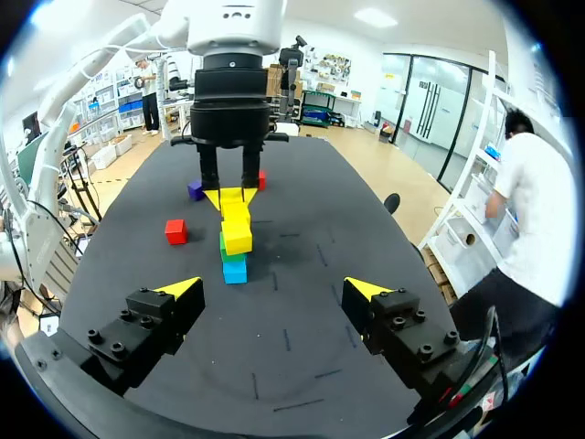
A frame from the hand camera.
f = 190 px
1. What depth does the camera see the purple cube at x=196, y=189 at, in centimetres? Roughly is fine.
36 cm
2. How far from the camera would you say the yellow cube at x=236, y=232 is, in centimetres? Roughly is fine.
21 cm
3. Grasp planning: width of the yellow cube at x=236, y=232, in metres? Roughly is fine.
0.03 m
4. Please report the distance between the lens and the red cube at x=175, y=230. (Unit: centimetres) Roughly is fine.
28 cm
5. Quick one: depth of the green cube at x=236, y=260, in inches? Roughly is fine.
10 in
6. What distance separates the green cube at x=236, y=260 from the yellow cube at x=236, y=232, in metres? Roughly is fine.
0.05 m
